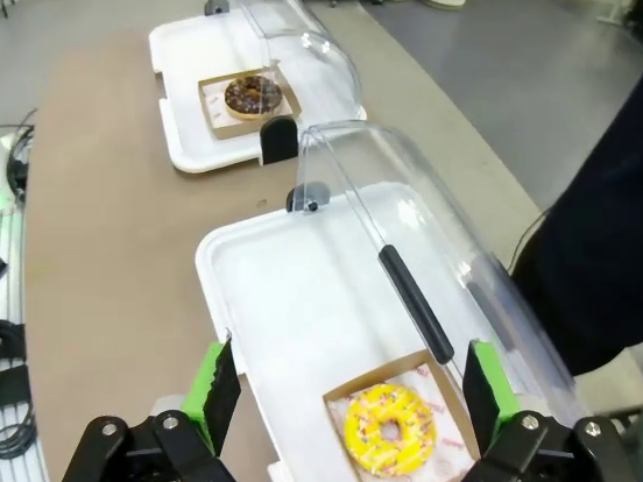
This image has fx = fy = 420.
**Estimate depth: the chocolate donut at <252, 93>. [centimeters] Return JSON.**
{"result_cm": 63.9}

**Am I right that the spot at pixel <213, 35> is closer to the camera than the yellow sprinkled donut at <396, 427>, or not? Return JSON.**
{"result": false}

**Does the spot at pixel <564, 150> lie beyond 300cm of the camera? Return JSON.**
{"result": false}

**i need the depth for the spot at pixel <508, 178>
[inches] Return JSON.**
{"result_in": 73.2}

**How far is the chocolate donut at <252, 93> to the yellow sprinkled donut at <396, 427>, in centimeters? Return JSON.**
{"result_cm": 52.4}

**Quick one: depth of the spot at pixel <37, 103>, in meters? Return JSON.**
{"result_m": 1.960}

